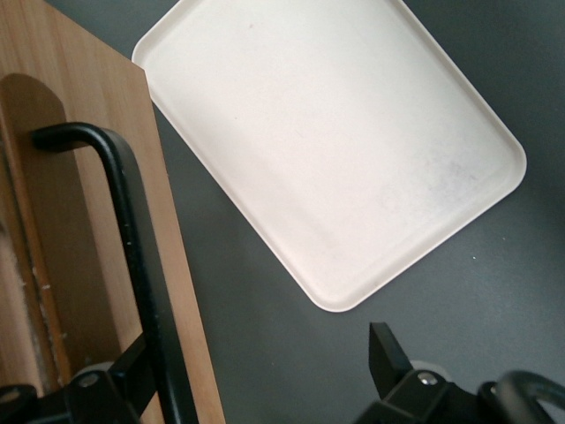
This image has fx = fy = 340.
### What is the distance between the camera and the handle bar @ (132,238)?
about 11.5 cm

### Depth of the point at (433,272) from the viewer?
about 37.3 cm

### what is distance of the point at (456,39) to the camera
about 34.9 cm

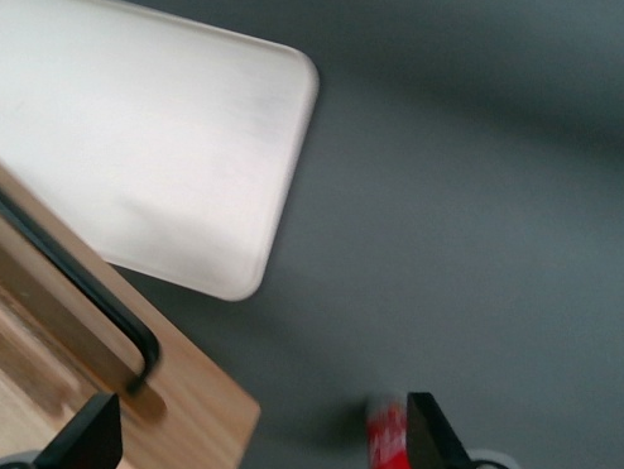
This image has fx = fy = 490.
### What is the distance between the camera and the handle @ (67,263)?
about 24.8 cm

### Depth of the point at (368,312) from the viewer?
about 52.6 cm

### what is distance of the point at (444,181) to the camera
about 50.3 cm

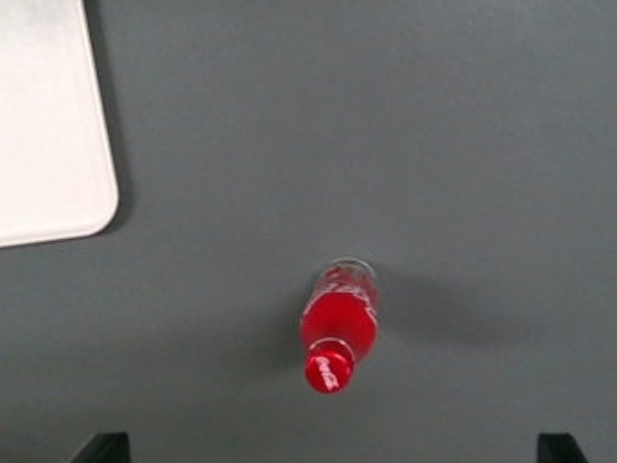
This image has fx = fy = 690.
### What is the distance between the camera and the point at (316,142)?
about 56.7 cm

### Depth of the point at (269,40) from the viewer?
about 55.6 cm

### what is distance of the point at (164,117) to the camera
about 57.6 cm

